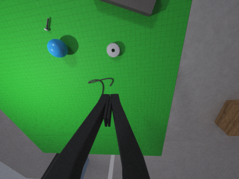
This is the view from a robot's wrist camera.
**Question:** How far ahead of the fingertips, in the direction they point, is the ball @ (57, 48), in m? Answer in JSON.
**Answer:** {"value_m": 0.209}

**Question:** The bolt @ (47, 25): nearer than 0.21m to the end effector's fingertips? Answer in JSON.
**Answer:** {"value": false}

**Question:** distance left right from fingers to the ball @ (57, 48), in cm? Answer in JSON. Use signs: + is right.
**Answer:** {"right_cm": -17.6}

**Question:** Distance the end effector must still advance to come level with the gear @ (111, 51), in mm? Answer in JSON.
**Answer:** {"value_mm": 231}

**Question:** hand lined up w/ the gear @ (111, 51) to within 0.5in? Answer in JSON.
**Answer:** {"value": false}

